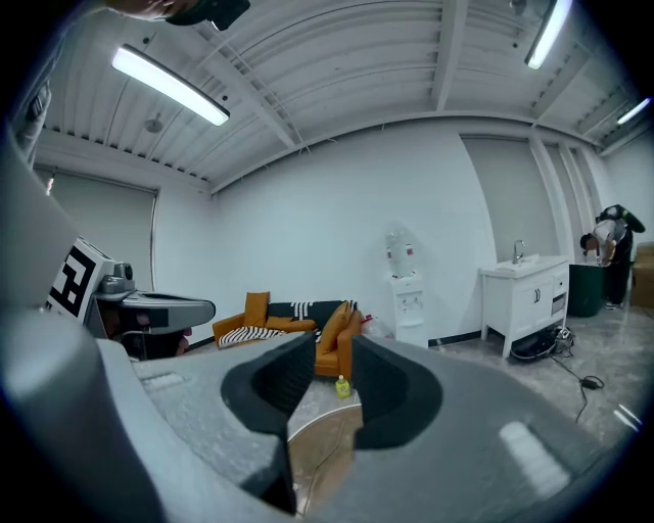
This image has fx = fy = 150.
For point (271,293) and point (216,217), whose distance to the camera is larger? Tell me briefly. I think point (216,217).
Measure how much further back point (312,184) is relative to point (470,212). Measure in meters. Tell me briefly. Just about 0.60 m.
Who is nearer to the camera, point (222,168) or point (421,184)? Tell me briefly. Pretty sure it's point (421,184).
